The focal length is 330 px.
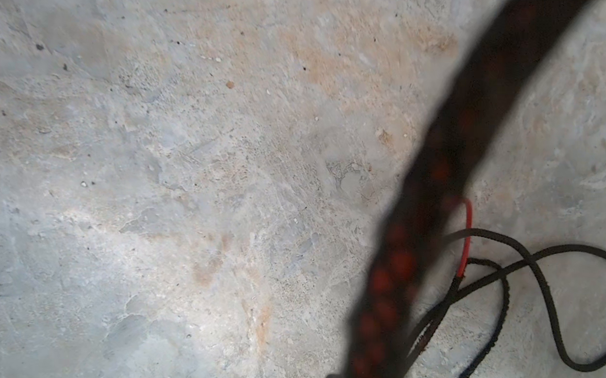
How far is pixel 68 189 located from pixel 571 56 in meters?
0.296

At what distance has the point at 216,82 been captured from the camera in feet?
0.580

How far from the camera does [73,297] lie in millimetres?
178

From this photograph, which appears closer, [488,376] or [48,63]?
[48,63]

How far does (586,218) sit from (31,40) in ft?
1.086

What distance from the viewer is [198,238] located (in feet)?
0.596

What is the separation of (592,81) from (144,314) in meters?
0.303

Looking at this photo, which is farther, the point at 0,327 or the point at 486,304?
the point at 486,304

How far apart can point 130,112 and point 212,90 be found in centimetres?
3.9

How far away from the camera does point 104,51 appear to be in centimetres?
17.2

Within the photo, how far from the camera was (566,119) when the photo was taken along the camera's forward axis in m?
0.197

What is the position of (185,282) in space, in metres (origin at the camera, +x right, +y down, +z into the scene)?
(-0.061, 0.047, 0.183)

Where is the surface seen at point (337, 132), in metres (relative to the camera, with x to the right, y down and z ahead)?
(0.021, -0.029, 0.184)

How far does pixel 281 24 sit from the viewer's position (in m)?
0.177

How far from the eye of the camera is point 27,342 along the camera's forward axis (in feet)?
0.585

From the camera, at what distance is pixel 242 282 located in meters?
0.185

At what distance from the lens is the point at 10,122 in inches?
6.72

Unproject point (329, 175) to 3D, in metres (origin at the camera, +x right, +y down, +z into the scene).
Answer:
(0.016, -0.006, 0.185)

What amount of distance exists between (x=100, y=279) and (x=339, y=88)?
6.03 inches

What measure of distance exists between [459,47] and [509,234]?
116mm

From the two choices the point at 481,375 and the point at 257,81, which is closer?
the point at 257,81
